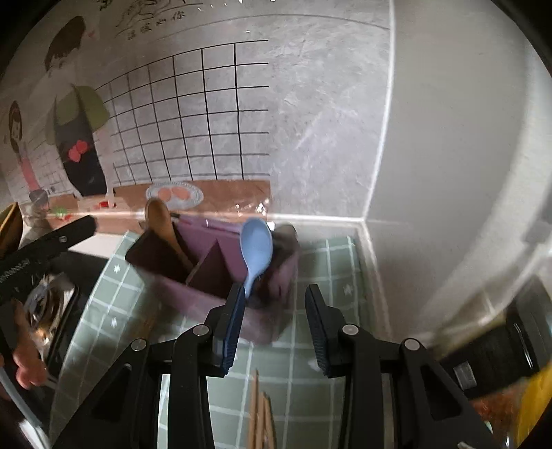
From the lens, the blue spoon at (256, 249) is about 8 inches away.
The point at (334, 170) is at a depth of 11 inches.
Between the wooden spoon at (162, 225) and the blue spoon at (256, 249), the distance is 5 inches.
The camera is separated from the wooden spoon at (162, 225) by 9 inches.
